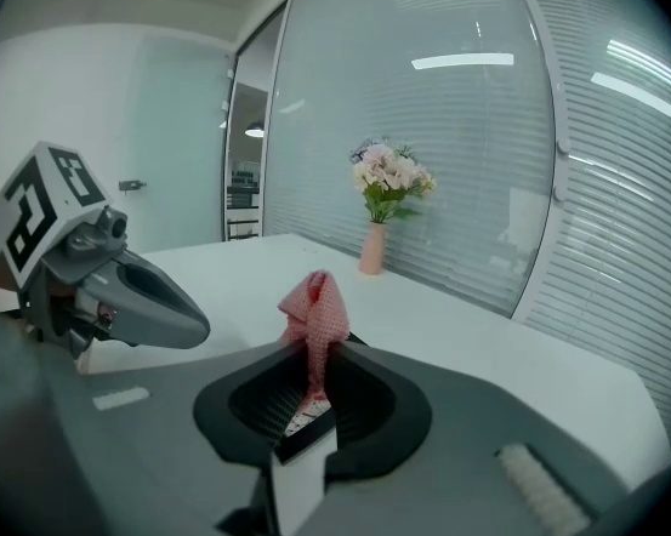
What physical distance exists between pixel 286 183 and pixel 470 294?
2.564 feet

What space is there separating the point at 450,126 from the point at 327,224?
18.85 inches

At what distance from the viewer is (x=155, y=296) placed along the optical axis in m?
0.119

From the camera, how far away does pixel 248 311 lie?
10.35 inches

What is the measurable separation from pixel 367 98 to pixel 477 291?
0.608 meters

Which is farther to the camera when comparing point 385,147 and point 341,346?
point 385,147

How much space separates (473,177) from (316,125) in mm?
562

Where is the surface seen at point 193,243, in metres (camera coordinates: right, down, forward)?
(-1.308, -0.208, 1.397)

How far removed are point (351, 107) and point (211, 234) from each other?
5.383 ft

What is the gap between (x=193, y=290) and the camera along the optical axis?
0.275 meters

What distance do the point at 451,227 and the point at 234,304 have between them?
0.475 metres

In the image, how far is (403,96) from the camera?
357 millimetres

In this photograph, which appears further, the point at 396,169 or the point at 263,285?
the point at 263,285

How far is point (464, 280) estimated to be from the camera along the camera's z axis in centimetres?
39.4

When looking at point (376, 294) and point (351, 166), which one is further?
point (351, 166)

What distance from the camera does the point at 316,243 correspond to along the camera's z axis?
64.5cm

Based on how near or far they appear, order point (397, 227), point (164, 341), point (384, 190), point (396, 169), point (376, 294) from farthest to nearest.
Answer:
point (397, 227) > point (376, 294) > point (384, 190) > point (396, 169) > point (164, 341)

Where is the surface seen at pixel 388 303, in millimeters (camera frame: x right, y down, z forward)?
(101, 68, 344)

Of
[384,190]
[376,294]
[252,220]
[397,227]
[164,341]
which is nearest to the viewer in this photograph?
[164,341]

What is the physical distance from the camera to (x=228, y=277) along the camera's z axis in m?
0.341

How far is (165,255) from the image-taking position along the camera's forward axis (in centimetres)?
37.3

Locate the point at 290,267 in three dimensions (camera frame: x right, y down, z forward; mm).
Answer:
(-108, -1, 433)

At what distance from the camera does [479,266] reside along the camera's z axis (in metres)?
0.364
